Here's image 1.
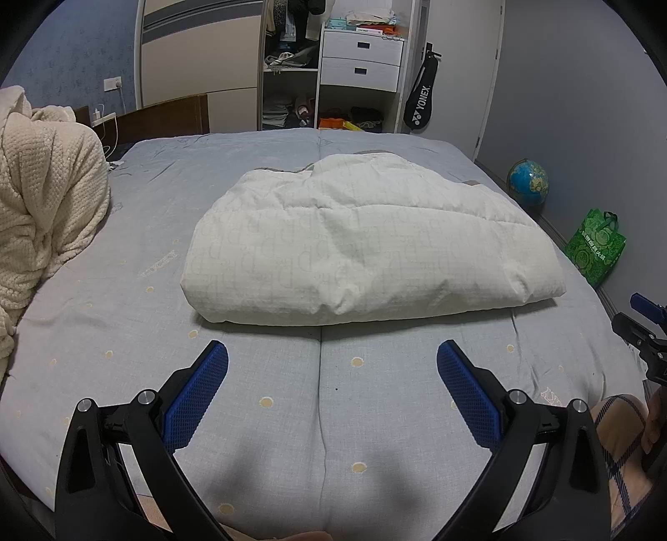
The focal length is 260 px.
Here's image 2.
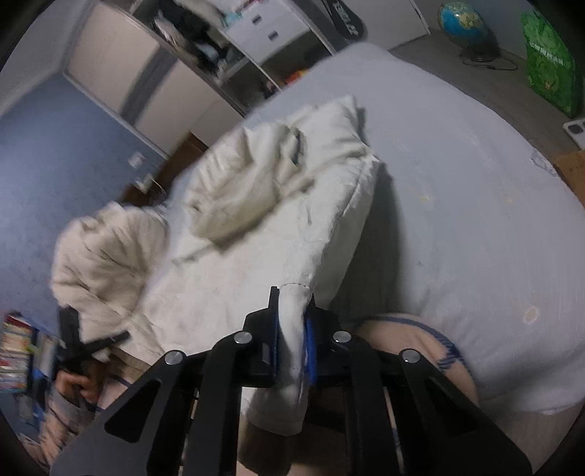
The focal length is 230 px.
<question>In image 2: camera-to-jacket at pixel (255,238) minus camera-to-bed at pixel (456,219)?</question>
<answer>~15.8 cm.</answer>
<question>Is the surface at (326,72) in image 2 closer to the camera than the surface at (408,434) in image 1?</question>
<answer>No.</answer>
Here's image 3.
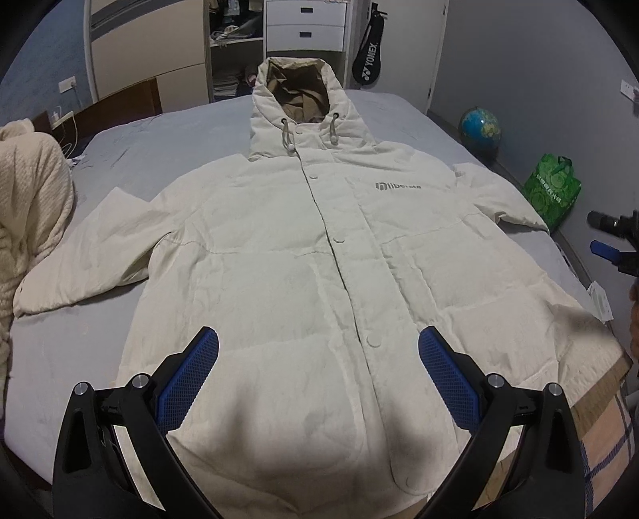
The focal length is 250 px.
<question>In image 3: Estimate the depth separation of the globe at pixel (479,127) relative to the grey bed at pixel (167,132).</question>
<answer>~46.8 cm.</answer>
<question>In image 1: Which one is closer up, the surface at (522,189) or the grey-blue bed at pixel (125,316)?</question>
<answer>The grey-blue bed at pixel (125,316).</answer>
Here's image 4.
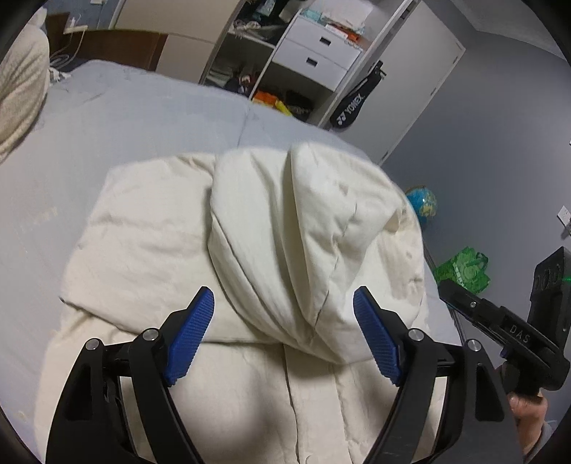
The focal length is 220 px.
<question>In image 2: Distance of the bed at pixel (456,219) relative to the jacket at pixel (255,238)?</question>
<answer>~29.5 cm.</answer>
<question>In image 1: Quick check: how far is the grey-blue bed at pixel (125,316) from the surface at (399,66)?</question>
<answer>~176.8 cm.</answer>
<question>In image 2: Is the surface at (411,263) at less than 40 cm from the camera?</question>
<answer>Yes.</answer>
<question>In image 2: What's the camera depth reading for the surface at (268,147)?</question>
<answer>~39.4 cm.</answer>
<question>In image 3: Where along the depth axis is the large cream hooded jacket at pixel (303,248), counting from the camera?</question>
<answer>~29.4 cm.</answer>
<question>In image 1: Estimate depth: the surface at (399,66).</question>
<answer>~118.7 cm.</answer>
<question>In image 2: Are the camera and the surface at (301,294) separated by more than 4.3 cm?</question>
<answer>Yes.</answer>
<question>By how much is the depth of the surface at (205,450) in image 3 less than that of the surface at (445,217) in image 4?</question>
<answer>129.3 cm.</answer>
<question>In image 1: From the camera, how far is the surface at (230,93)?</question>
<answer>~118.5 cm.</answer>
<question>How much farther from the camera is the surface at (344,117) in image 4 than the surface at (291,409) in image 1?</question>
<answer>155.8 cm.</answer>
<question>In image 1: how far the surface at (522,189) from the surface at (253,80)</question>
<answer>~173.1 cm.</answer>
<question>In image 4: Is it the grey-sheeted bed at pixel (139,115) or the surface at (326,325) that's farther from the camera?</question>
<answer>The grey-sheeted bed at pixel (139,115).</answer>
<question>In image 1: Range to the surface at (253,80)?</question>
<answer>~115.8 cm.</answer>
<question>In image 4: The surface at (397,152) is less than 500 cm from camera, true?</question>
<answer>Yes.</answer>
